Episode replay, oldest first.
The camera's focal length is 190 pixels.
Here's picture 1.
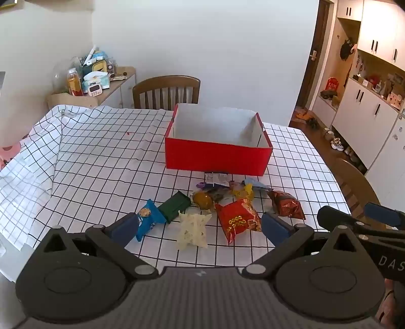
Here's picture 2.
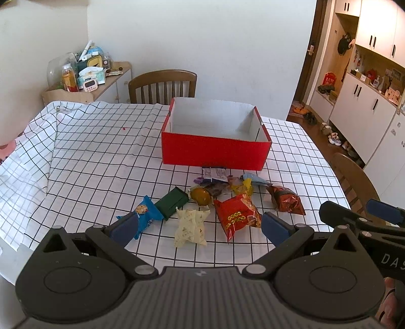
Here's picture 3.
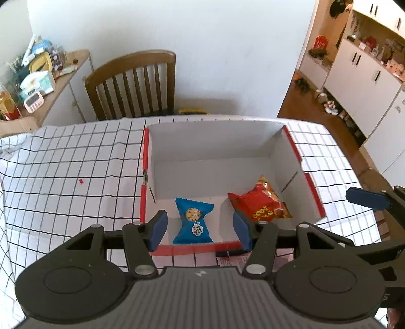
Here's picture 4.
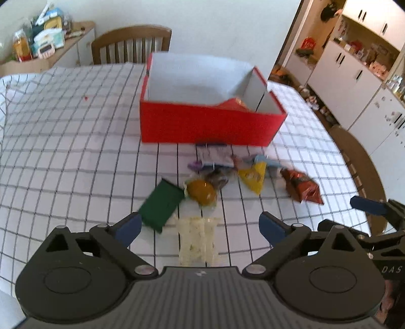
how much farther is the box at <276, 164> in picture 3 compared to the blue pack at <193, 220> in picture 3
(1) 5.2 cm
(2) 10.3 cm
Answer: (2)
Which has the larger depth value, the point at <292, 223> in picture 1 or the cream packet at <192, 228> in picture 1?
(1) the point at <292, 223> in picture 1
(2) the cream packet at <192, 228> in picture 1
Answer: (1)
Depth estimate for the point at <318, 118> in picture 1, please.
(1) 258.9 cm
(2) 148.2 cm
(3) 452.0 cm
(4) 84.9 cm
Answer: (1)
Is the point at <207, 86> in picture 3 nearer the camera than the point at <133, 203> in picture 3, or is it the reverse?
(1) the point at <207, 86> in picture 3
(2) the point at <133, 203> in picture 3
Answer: (2)
